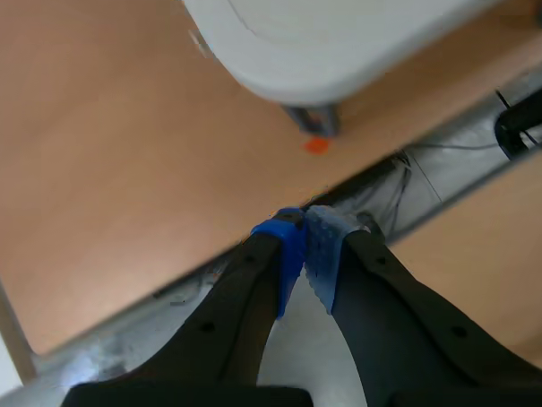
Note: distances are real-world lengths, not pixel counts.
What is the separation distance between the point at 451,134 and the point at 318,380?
2.646 ft

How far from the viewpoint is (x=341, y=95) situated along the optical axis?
0.195 meters

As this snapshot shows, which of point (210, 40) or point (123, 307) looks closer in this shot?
point (210, 40)

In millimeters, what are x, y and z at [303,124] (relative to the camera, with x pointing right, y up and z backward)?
(31, 76, -340)

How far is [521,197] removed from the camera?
13.17 inches

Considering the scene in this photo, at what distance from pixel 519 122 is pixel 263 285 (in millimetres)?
463

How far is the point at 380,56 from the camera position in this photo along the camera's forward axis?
17.6 centimetres

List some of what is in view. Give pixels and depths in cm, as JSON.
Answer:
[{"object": "table", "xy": [378, 103], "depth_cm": 37.9}]

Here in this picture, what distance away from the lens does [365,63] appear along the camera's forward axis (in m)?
0.177

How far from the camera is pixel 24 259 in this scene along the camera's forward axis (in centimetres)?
50.1

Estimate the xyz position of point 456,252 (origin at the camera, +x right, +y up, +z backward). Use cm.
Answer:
(18.5, -4.9, -34.8)

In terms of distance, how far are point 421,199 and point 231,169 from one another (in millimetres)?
615

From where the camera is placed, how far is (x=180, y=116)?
43.7cm

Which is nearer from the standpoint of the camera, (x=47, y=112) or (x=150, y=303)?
(x=47, y=112)

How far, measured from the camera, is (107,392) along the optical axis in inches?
1.81

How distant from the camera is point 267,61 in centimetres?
18.3

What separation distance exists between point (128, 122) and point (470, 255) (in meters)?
0.427
